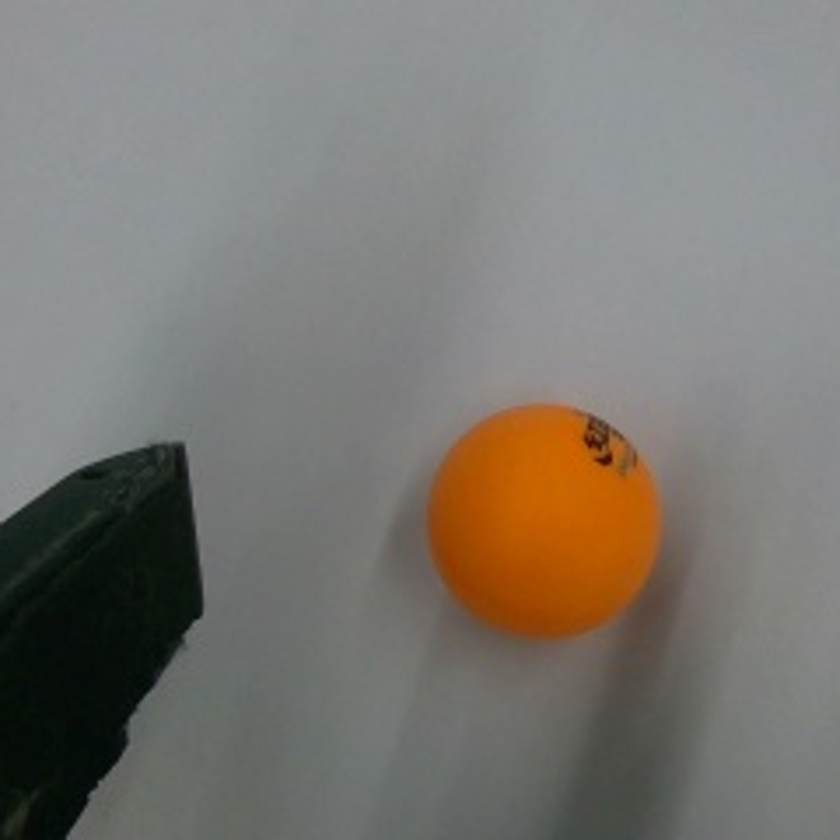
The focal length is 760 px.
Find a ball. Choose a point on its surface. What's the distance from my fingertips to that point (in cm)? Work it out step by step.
Where the fingertips would meet: at (565, 470), depth ≈ 11.4 cm
Ball: at (544, 519), depth ≈ 12.2 cm
Forward = object depth - fingertip depth = 12.2 - 11.4 = 0.8 cm
Right of the fingertips ≈ -0.3 cm
Down from the fingertips ≈ 0.8 cm
Total distance = √(forward² + right² + down²) = √(0.8² + (-0.3)² + 0.8²) = 1.2 cm
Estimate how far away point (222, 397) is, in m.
0.176
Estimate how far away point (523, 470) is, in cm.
12.4
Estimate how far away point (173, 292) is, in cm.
18.5
